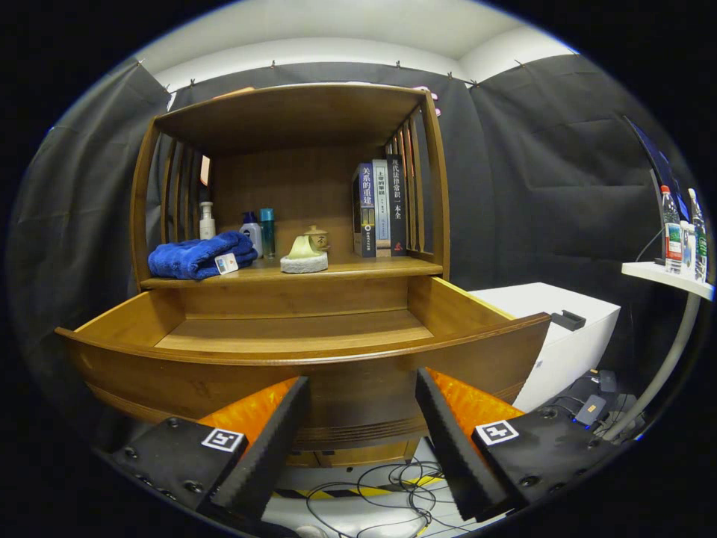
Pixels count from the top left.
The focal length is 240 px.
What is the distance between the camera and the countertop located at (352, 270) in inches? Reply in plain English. Roughly 14.7 inches.
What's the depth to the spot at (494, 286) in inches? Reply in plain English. It's about 45.9 inches away.
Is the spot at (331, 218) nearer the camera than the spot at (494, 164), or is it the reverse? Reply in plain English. Should be the spot at (331, 218).
